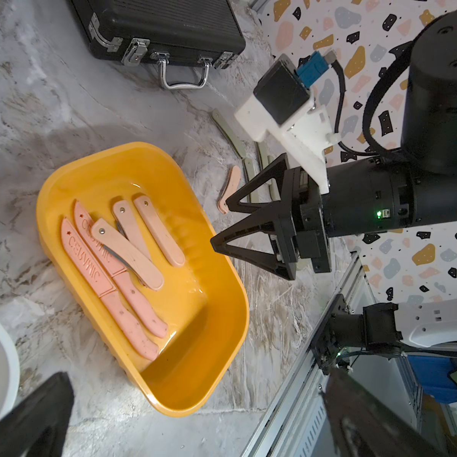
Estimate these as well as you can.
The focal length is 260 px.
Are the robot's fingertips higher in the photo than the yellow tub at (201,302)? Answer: No.
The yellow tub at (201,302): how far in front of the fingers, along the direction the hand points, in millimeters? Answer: Roughly 214 mm.
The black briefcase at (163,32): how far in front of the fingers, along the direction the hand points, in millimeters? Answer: Roughly 348 mm.
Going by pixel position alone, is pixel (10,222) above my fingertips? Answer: Yes.
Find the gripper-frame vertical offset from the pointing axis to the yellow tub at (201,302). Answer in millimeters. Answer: The up/down offset of the yellow tub at (201,302) from the tool axis, in the tool frame, is 145 mm down.
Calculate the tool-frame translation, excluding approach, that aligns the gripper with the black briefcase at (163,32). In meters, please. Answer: Go 0.046 m to the left and 0.160 m up.
